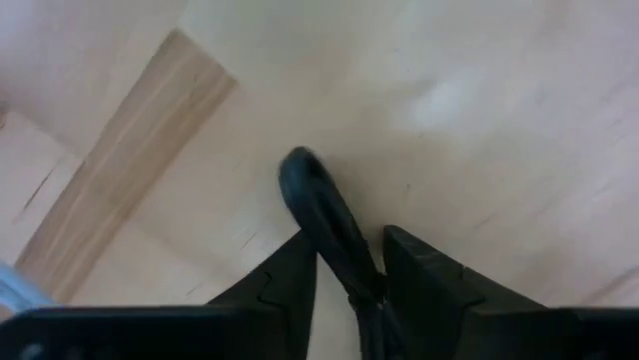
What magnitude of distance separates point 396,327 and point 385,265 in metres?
0.02

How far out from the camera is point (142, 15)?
3.13 inches

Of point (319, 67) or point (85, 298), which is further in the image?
point (85, 298)

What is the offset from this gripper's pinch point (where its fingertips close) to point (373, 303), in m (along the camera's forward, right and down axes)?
(-0.014, 0.005, 0.017)

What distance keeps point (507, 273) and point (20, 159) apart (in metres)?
0.15

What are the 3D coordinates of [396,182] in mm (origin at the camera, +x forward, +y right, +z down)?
(94, 22, 0)

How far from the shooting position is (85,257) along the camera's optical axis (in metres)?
0.10

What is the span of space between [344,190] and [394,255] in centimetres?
2.3

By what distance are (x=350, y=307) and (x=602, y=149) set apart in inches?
3.44

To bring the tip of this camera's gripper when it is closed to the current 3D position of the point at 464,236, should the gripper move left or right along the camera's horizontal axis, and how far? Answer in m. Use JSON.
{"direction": "right", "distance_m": 0.034}

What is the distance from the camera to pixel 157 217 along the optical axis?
9.8 centimetres

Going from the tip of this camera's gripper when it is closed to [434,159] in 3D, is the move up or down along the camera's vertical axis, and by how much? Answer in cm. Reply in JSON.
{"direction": "up", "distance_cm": 2.6}

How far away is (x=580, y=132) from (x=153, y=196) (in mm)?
124

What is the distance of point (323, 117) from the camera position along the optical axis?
0.289ft

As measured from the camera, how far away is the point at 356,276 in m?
0.09

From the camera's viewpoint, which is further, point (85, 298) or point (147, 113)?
point (85, 298)

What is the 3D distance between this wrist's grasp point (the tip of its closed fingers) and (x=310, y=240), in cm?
2.4

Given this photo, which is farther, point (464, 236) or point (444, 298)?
point (464, 236)

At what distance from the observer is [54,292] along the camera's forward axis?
0.11 m

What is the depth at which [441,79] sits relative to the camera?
3.33 inches

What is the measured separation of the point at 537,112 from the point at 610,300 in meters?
0.07

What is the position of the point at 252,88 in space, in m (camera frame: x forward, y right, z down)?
(0.086, -0.019, -0.025)

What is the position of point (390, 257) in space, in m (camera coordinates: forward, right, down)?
(0.094, 0.020, 0.022)

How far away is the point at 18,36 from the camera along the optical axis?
81mm

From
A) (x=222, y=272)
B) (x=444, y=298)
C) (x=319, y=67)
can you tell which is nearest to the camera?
(x=444, y=298)

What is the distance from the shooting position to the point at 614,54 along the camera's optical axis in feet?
0.27

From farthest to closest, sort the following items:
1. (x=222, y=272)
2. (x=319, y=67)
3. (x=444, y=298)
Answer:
1. (x=222, y=272)
2. (x=319, y=67)
3. (x=444, y=298)
